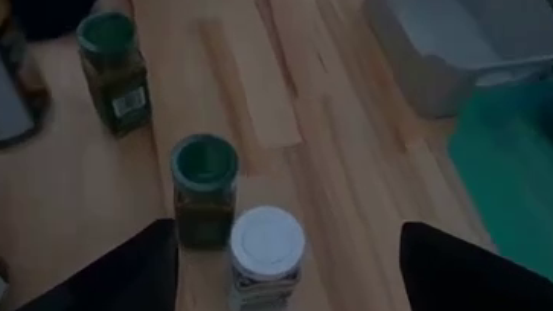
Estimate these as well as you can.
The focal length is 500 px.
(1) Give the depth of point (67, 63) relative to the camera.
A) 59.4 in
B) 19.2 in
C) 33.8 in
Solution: B)
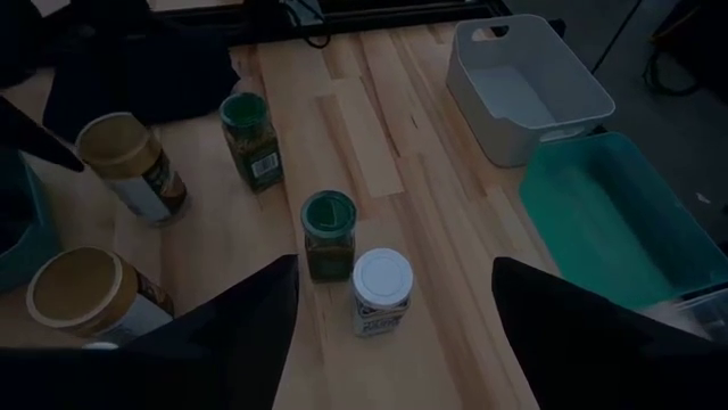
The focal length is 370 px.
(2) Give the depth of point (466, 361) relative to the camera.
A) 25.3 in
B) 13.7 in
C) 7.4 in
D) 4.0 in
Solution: B)
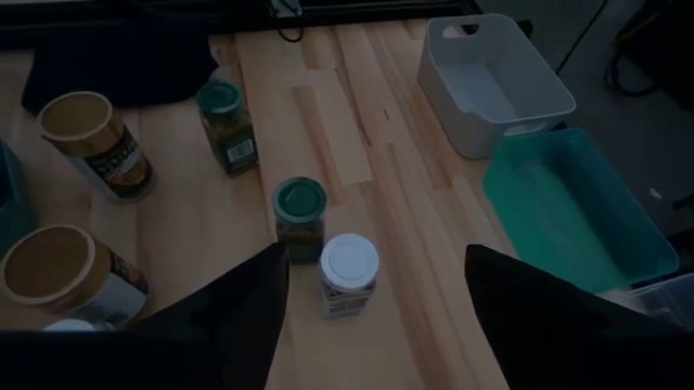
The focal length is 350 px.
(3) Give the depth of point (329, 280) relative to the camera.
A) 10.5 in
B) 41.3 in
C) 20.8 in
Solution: A)
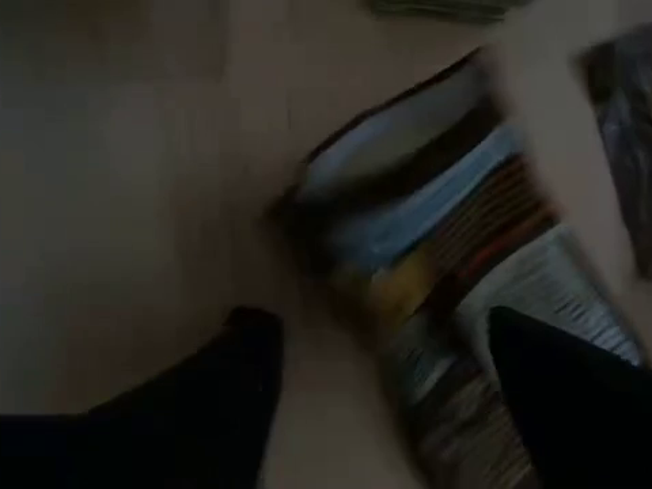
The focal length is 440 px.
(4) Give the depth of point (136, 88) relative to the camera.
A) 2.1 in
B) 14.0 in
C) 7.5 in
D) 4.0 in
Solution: D)
